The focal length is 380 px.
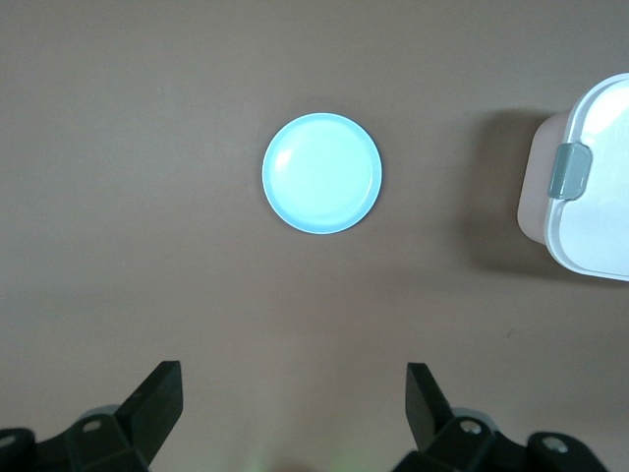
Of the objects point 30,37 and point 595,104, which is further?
point 30,37

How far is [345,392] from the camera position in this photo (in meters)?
0.669

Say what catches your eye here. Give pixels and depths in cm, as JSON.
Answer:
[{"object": "white lidded box", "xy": [591, 187], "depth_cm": 44.7}, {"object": "empty light blue plate", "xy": [323, 173], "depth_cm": 60.2}]

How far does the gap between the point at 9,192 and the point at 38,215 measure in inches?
2.38

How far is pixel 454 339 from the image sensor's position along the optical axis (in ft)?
2.120

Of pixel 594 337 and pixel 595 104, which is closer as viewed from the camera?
pixel 595 104

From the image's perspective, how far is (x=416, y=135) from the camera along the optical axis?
59.6 cm

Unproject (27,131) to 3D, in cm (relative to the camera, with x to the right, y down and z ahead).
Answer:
(-47.4, -17.8, 61.6)

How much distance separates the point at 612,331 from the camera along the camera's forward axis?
0.633 meters

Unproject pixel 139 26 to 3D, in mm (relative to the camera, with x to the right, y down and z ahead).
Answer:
(-277, -332, 585)

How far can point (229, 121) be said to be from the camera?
603 mm

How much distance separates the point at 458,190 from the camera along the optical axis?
0.607 metres

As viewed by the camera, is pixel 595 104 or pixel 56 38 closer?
pixel 595 104

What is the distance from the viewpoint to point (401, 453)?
26.95 inches

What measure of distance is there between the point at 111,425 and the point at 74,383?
2.387ft

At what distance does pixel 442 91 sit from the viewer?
584 mm

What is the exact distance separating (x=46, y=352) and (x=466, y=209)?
0.771 metres

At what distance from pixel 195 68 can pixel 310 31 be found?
187 millimetres
